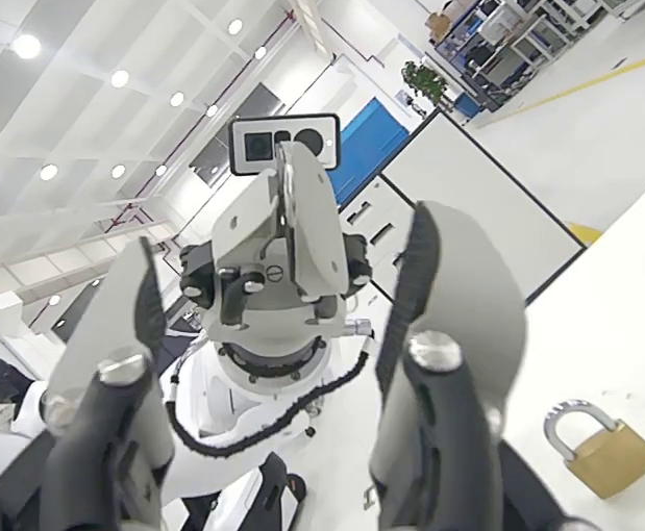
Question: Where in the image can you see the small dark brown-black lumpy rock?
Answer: Small dark brown-black lumpy rock not found

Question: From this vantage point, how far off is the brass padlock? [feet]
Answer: 1.0 ft

